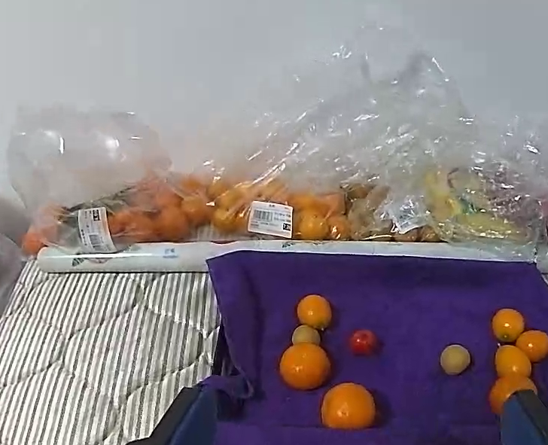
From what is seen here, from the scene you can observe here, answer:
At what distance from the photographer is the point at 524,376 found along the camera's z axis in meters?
0.334

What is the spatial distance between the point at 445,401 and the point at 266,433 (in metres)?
0.159

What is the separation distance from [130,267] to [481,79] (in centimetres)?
49.5

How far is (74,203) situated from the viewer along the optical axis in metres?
0.466

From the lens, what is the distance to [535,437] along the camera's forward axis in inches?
3.22

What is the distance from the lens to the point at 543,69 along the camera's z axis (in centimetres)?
53.5

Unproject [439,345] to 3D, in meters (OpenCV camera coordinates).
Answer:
(0.155, 0.116, 0.408)

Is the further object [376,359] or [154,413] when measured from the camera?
[376,359]

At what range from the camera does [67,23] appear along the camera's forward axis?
50.0cm

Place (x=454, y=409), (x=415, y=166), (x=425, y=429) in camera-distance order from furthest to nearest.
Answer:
(x=415, y=166) → (x=454, y=409) → (x=425, y=429)

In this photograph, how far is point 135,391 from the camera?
1.259 ft

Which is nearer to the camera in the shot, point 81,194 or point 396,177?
point 81,194

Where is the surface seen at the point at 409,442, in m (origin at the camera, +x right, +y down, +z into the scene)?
(0.096, 0.162, 0.303)

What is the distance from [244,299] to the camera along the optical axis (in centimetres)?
43.3

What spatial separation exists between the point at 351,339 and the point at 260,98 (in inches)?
12.38

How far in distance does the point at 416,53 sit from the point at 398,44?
26mm

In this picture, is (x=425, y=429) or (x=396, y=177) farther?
(x=396, y=177)

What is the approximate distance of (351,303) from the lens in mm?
456

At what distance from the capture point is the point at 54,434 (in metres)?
0.345

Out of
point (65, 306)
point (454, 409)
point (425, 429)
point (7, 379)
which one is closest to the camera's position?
point (425, 429)

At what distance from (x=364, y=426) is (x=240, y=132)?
36.3 cm

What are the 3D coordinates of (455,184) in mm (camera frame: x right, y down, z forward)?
(215, -49, 524)

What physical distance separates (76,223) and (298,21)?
33.7cm
